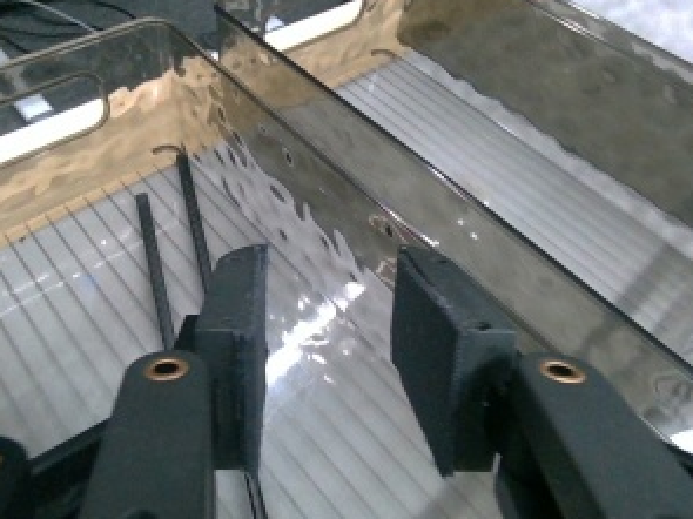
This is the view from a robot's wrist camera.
What's the spatial distance between pixel (579,95) and pixel (400,491), in cm? No need to be exact. Digits only.

23

Tell which is farther away: pixel (579,95) or pixel (203,132).

pixel (579,95)

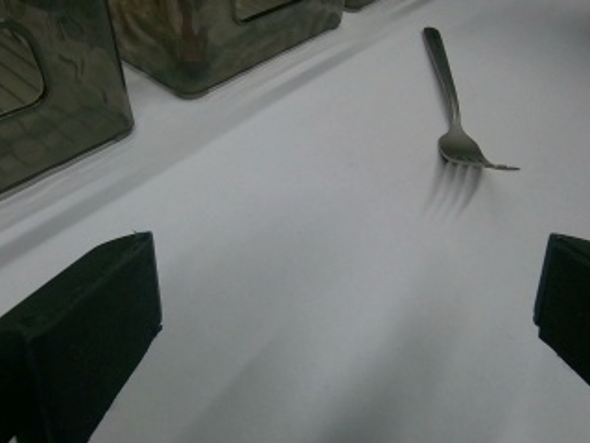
What's the spatial distance between pixel (266,421) and pixel (373,301), in cm? No need to be exact. Digits only.

6

Tell which is farther away: pixel (360,226) or pixel (260,407).

pixel (360,226)

